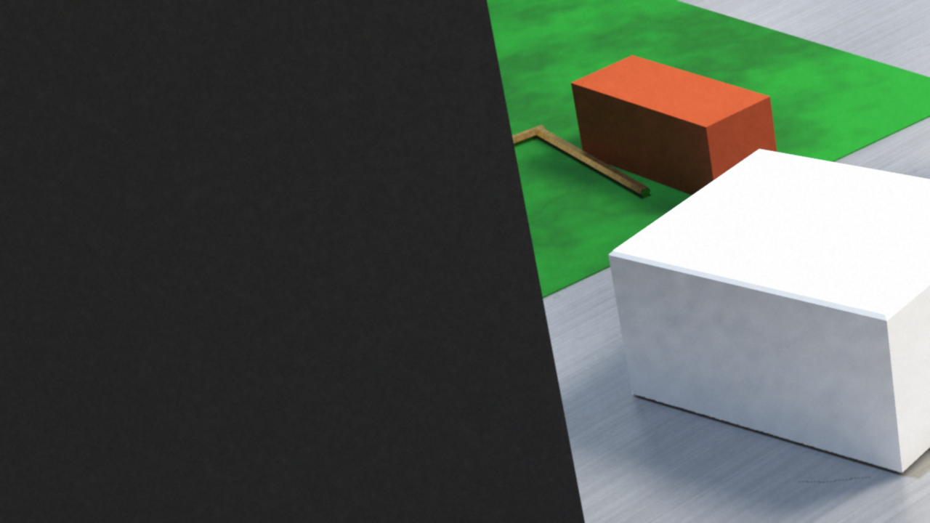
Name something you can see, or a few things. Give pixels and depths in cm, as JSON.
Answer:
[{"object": "hex key", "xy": [582, 157], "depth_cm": 55.4}]

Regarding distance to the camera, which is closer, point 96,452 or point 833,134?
point 96,452

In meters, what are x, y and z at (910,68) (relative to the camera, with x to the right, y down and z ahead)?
(0.127, -0.055, 0.574)

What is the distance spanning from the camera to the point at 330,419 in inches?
10.57

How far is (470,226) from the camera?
0.275 metres

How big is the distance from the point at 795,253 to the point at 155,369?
0.630 ft

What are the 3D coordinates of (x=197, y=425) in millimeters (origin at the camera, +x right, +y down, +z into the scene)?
(-34, 21, 256)

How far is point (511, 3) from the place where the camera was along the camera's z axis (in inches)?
26.96

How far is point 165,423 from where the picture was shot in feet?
0.828

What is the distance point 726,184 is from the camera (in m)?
0.444

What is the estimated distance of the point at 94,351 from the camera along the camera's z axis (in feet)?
0.799

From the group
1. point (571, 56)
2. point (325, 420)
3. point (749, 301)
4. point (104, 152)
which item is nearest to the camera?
point (104, 152)

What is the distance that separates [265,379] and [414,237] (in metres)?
0.028

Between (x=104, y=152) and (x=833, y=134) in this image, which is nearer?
(x=104, y=152)

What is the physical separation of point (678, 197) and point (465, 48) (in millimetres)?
265

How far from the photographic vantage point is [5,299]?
23.4 centimetres

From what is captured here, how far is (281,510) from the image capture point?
267mm
